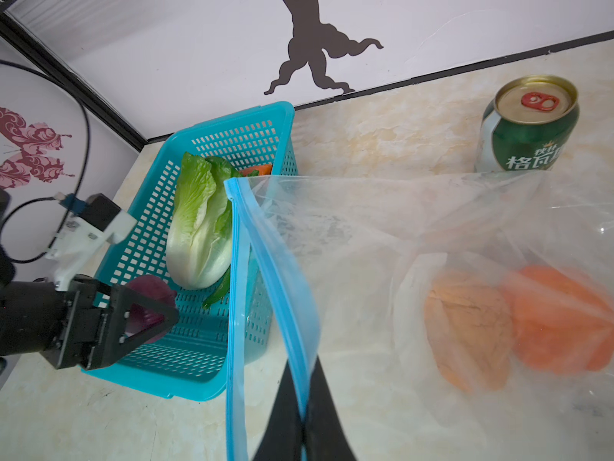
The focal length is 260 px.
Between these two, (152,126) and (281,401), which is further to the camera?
(152,126)

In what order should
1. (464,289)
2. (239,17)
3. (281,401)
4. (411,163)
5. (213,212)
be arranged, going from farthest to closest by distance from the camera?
(239,17)
(411,163)
(213,212)
(464,289)
(281,401)

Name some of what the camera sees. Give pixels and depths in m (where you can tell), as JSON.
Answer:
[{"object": "orange toy pumpkin", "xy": [563, 319], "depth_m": 0.208}, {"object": "clear floppy zip-top bag", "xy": [404, 223]}, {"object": "teal perforated plastic basket", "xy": [248, 131], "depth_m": 0.414}, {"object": "big green-white toy napa cabbage", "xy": [197, 231], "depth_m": 0.337}, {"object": "tan toy potato", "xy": [467, 319], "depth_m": 0.227}]

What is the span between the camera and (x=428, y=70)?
1.477 ft

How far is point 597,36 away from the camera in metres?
0.361

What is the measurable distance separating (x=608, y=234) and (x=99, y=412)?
2.101 ft

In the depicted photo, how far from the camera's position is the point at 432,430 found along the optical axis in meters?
0.221

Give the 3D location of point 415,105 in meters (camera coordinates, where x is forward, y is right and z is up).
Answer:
(0.408, 0.173, 0.188)

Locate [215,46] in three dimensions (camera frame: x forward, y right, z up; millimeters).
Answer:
(490, -180, 339)

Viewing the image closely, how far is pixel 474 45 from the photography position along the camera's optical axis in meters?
0.409

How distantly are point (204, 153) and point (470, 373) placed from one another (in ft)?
1.557

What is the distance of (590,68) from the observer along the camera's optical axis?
12.86 inches

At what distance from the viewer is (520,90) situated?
0.222 m

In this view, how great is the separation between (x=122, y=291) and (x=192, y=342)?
0.522ft

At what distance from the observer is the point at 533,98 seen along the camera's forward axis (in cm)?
21.4

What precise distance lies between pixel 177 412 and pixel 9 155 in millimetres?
621

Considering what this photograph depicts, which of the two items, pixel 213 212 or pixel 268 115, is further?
pixel 268 115

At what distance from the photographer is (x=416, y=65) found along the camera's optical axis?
1.475 ft
